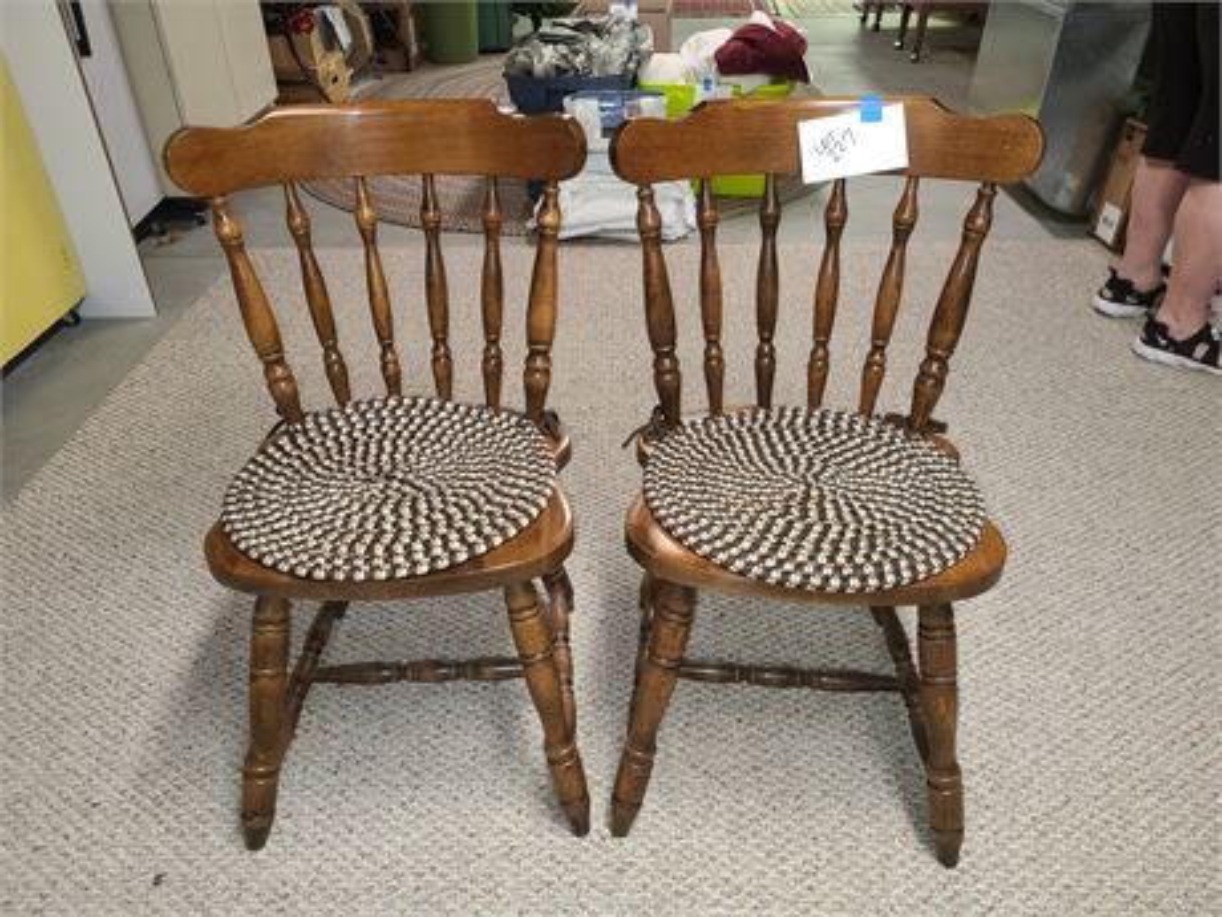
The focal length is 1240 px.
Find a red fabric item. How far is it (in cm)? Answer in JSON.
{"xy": [763, 51], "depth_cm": 294.3}
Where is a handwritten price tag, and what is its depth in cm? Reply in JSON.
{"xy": [854, 144], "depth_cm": 145.2}
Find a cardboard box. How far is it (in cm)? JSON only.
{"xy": [1119, 187], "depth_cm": 262.0}
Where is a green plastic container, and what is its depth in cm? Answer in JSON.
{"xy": [689, 99], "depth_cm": 277.9}
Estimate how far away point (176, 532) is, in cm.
189.1
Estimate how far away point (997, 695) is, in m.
1.674
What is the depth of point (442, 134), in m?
1.480
